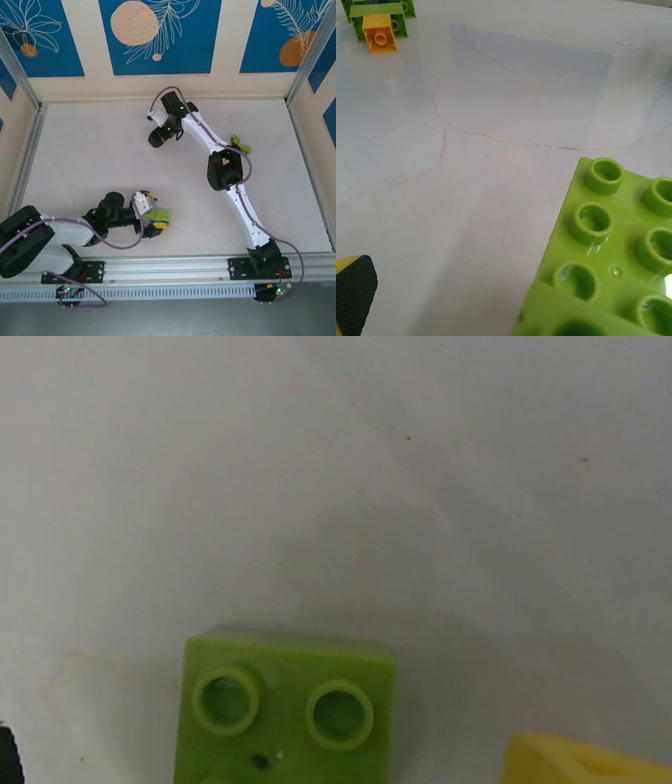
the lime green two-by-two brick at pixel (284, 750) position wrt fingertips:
4mm to the right, 1mm up, 0mm forward
